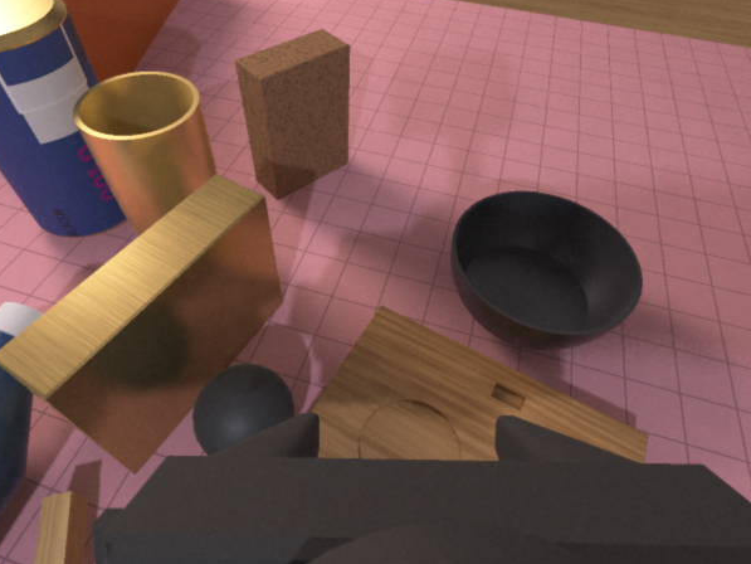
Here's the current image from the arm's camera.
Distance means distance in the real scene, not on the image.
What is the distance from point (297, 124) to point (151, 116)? 8 cm.
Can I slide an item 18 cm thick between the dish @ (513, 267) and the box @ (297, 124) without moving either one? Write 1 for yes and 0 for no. 0
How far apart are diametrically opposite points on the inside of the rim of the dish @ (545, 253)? 9 cm.
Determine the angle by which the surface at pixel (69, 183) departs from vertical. 0 degrees.
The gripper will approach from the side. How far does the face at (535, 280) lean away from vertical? 90 degrees.
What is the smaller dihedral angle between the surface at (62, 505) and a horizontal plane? 1 degree.
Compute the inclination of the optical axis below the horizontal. 53 degrees.
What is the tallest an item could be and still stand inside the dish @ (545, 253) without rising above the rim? 3 cm.
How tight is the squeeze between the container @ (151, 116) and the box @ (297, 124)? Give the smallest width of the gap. 4 cm.
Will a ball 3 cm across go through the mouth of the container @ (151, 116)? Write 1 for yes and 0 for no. 1
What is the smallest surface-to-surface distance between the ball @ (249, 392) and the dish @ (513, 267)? 10 cm.
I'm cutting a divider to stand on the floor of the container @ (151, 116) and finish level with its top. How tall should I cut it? 9 cm.
